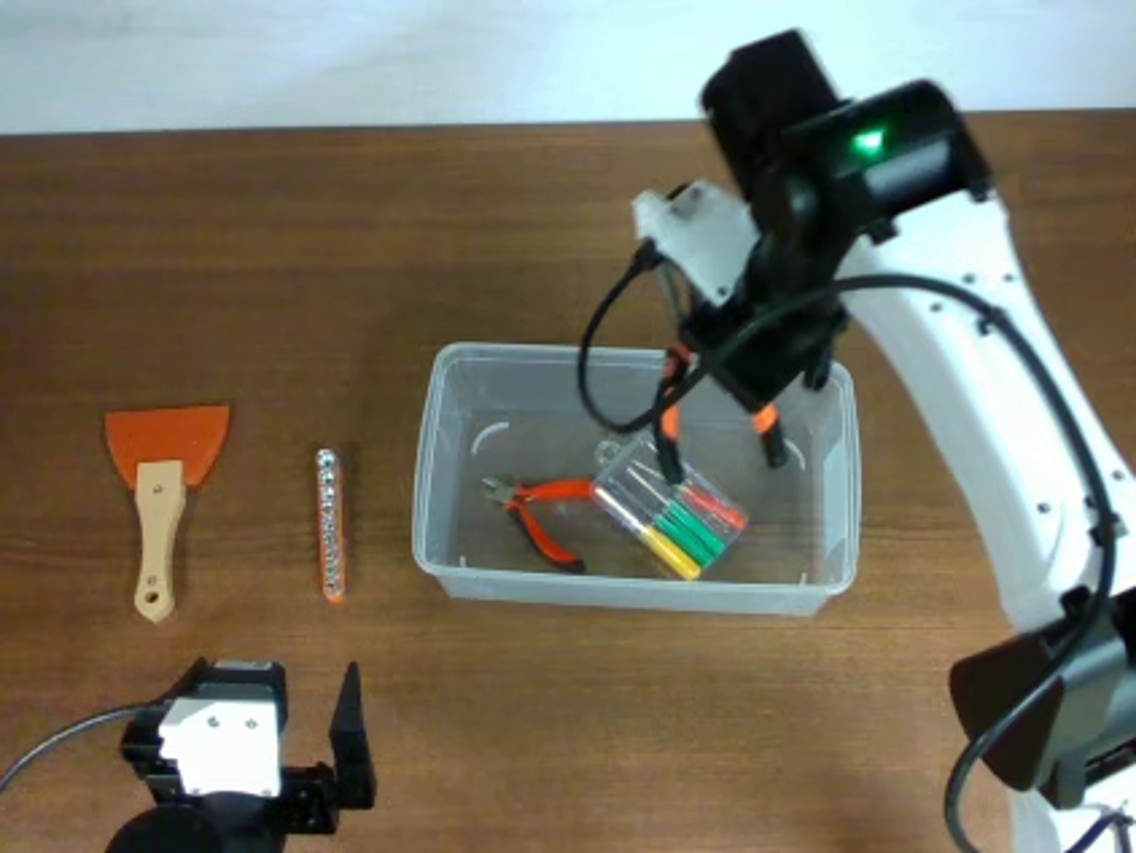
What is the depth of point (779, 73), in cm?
59.9
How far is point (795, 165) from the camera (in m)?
0.536
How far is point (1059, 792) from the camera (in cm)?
53.8
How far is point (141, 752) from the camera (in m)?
0.718
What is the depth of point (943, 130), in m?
0.529
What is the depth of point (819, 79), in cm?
60.0
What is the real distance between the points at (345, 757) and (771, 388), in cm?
33.0
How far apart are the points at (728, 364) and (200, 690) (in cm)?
39.5
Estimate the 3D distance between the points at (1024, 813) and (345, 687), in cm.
40.1
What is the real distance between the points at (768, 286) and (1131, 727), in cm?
28.1
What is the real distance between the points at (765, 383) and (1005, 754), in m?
0.242
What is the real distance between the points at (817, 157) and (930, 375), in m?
0.104
